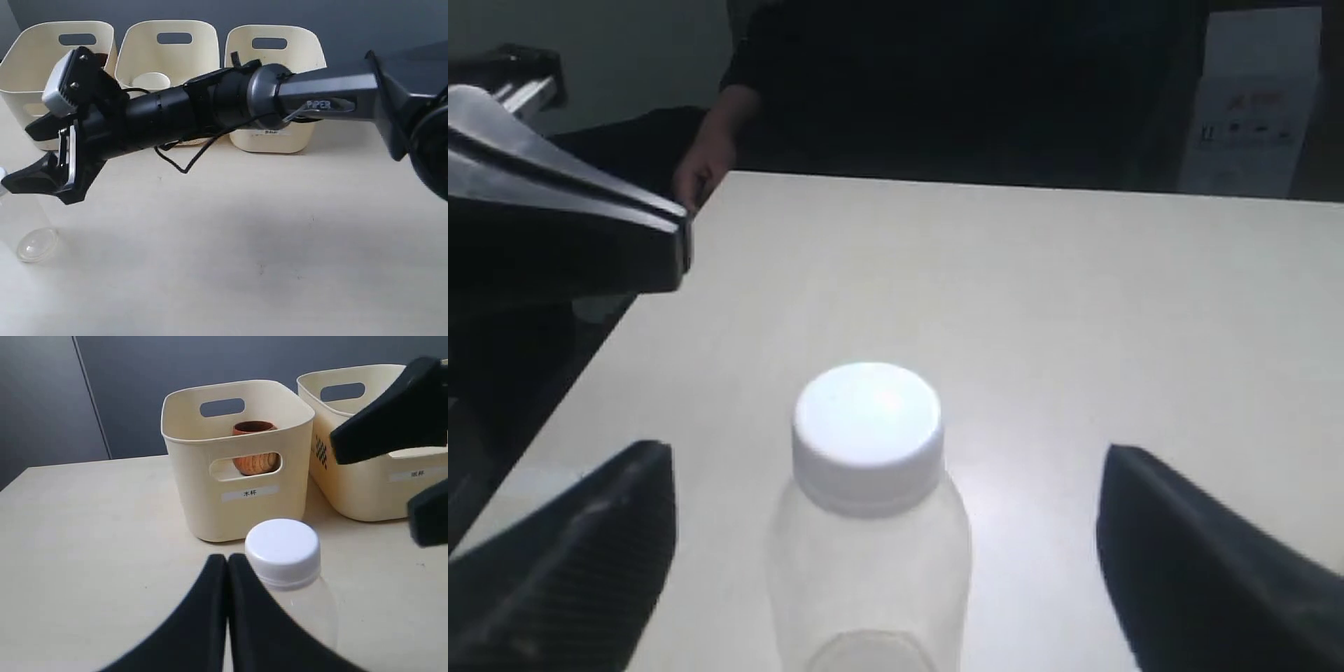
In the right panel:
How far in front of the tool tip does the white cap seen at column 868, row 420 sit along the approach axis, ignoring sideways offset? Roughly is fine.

5 centimeters.

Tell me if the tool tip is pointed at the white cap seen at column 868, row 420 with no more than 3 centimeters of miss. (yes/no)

Yes.

